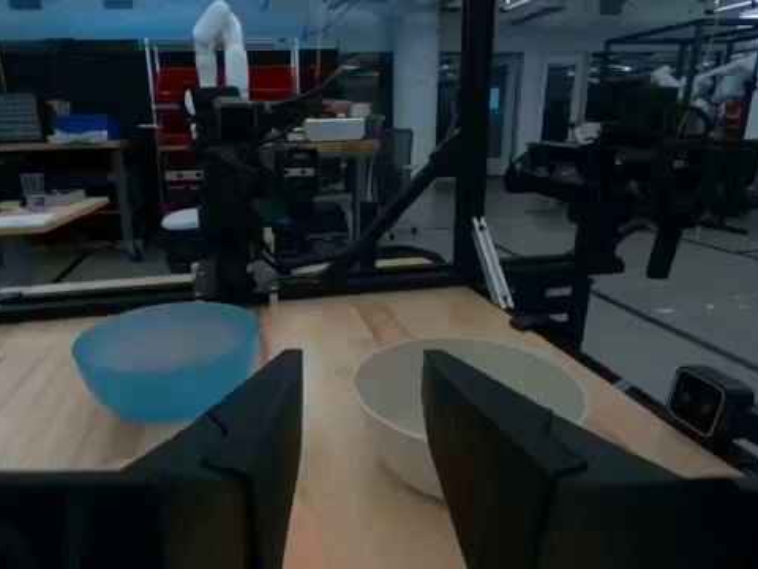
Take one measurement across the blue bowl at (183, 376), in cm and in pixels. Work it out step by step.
Real span: about 14.1 cm
Edges: (79, 368), (253, 357)
Apparent span = sqrt((253 - 79)^2 + (368 - 357)^2) = 174 px
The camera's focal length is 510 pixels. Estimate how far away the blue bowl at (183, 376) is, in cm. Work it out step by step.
Distance = focal length * real span / apparent span = 510 * 14.1 / 174 = 41.3 cm
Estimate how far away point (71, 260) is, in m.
3.714
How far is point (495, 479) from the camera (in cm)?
7.3
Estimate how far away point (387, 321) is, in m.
0.682
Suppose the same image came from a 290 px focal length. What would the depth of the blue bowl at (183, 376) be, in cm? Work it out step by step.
Distance = focal length * real span / apparent span = 290 * 14.1 / 174 = 23.5 cm
